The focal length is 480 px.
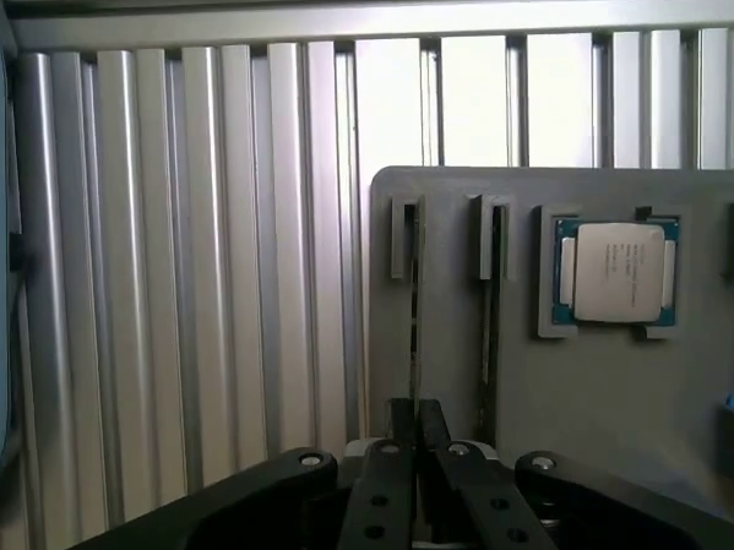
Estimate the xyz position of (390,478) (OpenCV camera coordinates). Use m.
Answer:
(0.005, 0.041, 0.095)

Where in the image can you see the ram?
(413, 335)

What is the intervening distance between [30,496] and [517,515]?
25.5cm

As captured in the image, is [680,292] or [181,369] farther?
[181,369]

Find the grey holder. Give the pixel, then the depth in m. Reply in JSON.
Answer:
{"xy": [594, 408], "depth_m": 0.218}

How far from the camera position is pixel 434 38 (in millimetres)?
225

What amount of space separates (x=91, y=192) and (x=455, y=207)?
0.565 ft

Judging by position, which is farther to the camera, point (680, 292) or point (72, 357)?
point (72, 357)

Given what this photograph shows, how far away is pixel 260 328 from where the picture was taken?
23.0cm

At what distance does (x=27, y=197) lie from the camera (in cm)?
23.0

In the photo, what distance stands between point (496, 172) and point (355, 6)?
10.2cm

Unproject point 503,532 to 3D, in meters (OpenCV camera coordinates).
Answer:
(0.021, 0.040, 0.074)

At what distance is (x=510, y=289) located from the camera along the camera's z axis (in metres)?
0.216

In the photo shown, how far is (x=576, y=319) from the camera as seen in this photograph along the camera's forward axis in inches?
8.07

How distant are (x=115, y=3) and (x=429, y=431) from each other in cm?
24.0

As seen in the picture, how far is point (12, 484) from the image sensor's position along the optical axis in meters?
0.234

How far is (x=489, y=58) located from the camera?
223 millimetres

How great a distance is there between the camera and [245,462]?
0.758ft

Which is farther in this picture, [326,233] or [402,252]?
[326,233]
